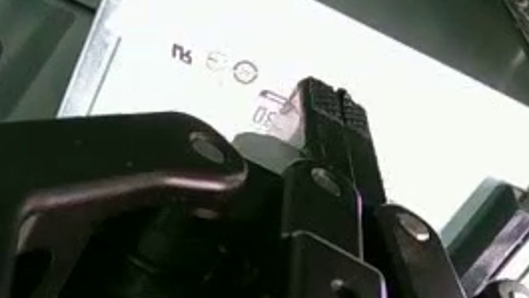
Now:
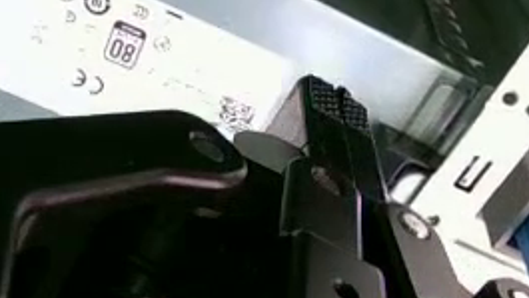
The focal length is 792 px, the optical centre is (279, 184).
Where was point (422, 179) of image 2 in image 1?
out of view
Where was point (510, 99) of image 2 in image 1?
out of view
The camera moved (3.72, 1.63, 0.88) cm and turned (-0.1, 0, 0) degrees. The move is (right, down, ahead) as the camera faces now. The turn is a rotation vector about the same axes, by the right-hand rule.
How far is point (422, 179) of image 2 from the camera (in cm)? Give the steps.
Match in image 1: out of view, so can't triangulate
Estimated depth: about 21.1 cm
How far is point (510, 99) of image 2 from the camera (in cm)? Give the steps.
Match in image 1: out of view, so can't triangulate
Estimated depth: about 19.5 cm
